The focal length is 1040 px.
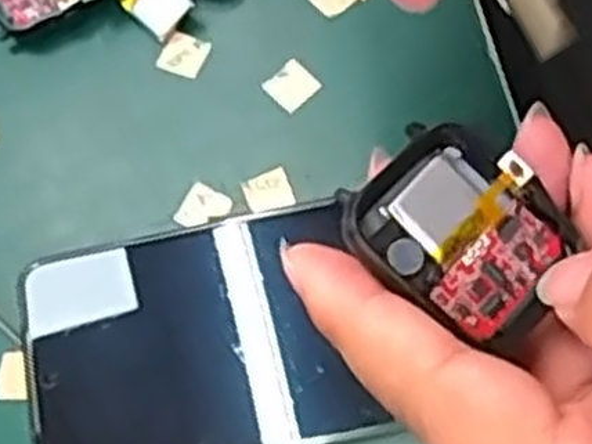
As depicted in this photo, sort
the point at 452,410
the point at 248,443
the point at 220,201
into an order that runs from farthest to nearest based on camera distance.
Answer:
the point at 220,201 → the point at 248,443 → the point at 452,410

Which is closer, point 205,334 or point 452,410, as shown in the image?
point 452,410

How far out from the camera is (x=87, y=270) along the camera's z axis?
0.347 meters

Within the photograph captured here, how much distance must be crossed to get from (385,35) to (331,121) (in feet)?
0.124

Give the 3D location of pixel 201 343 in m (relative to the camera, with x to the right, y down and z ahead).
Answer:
(-0.029, 0.039, 0.337)

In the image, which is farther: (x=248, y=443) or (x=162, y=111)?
(x=162, y=111)

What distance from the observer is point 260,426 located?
12.70 inches

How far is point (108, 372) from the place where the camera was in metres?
0.339

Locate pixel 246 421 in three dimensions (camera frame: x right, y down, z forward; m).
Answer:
(-0.015, 0.062, 0.326)

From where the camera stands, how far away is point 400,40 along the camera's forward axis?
1.213 feet

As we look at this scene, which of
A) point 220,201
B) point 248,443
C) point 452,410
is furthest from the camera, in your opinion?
point 220,201

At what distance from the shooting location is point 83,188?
0.374m

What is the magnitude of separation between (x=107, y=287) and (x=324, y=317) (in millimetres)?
162

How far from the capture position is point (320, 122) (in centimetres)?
36.6

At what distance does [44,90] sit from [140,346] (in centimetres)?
10.8

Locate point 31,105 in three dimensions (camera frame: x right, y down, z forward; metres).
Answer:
(-0.093, -0.041, 0.389)

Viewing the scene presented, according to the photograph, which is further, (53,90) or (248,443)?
(53,90)

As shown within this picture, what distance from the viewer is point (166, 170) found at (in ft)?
1.215

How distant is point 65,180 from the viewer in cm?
37.6

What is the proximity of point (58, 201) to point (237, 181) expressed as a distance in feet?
0.202

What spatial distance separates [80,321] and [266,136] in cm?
8.7

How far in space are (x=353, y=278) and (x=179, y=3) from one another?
0.209 metres

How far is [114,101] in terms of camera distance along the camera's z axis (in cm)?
38.3
